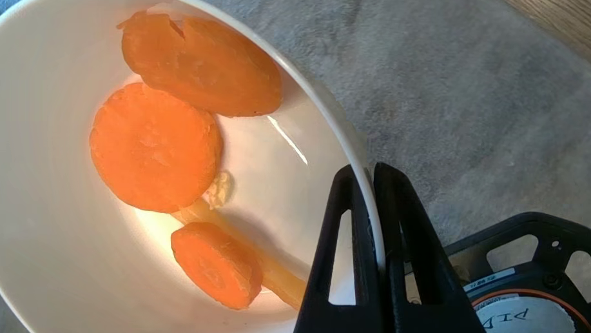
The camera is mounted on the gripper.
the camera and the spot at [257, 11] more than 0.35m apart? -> yep
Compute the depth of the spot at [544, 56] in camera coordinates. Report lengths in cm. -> roughly 64.7cm
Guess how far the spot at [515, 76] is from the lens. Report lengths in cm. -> roughly 66.5cm
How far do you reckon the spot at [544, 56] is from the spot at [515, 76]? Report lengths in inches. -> roughly 2.1in
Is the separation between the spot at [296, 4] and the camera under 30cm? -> nope
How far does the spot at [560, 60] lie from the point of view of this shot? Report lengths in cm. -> roughly 64.1cm
